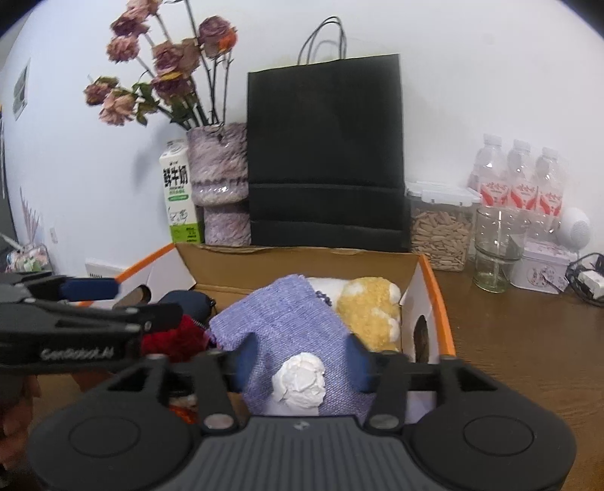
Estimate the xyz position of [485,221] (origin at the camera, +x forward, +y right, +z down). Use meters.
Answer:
(0.349, 0.271, -0.076)

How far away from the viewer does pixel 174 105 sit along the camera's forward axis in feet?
1.389

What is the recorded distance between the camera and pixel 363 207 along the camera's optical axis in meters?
0.404

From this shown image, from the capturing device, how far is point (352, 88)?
0.335 m

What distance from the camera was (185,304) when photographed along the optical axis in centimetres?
28.8

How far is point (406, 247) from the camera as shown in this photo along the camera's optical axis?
408mm

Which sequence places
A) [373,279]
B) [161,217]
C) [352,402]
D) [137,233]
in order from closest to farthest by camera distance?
1. [352,402]
2. [373,279]
3. [161,217]
4. [137,233]

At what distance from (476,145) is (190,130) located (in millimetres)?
514

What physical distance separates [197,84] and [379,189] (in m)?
0.400

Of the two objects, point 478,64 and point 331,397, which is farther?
point 478,64

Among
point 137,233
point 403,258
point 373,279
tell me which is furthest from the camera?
point 137,233

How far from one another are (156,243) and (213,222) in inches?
14.28

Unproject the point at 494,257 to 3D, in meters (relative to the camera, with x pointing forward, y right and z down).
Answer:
(0.334, 0.275, -0.022)

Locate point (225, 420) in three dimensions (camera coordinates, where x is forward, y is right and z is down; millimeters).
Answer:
(56, -18, 34)

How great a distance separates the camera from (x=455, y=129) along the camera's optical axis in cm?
39.2

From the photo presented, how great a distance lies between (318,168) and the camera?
0.406m

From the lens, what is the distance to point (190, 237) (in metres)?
0.570

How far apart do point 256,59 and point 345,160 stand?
31.6 cm

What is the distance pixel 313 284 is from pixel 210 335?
0.118 m

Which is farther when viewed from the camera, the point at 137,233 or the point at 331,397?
the point at 137,233

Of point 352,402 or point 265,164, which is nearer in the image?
point 352,402

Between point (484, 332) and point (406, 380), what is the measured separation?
0.258m

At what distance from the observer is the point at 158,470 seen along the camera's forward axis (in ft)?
0.121
